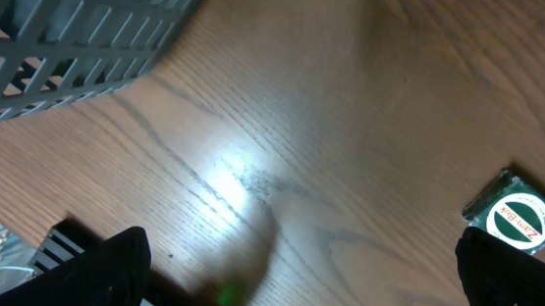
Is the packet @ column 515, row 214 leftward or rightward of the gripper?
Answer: right
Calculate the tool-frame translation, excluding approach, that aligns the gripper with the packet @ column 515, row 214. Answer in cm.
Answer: right 19.8 / down 12.1
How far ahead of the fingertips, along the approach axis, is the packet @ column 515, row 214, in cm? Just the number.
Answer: 15.7
